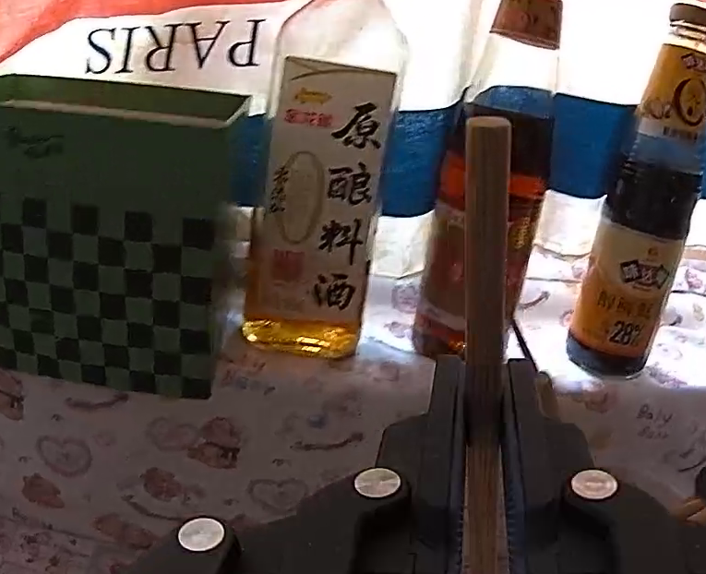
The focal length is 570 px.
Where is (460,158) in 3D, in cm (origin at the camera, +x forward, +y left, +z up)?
(30.0, -5.8, 7.0)

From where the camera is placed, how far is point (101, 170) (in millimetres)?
219

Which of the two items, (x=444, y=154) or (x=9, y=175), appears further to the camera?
(x=444, y=154)

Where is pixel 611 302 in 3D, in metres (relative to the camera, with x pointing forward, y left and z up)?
(0.324, -0.158, -0.012)

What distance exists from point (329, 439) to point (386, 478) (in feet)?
0.771

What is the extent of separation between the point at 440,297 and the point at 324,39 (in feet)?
0.520

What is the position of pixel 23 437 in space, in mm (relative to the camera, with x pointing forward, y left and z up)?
(292, 202, -93)

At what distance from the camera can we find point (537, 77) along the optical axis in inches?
11.25

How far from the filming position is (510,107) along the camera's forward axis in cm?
28.6

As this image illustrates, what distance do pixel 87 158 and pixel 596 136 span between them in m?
0.285

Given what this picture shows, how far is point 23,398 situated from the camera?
28.3 cm

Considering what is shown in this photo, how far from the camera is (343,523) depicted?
0.076m

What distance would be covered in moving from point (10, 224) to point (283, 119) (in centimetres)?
14.4

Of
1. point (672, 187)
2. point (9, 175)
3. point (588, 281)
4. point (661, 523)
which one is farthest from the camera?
point (588, 281)

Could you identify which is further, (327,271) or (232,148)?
(327,271)

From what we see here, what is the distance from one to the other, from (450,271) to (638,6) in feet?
0.648

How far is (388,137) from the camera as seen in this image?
28.1 centimetres

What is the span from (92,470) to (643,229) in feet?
1.182

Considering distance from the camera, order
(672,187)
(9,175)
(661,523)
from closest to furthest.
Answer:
(661,523)
(9,175)
(672,187)

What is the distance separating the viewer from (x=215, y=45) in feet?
1.105

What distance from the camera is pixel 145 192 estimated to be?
225 millimetres

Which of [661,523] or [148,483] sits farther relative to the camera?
[148,483]

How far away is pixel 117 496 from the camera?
0.314 m
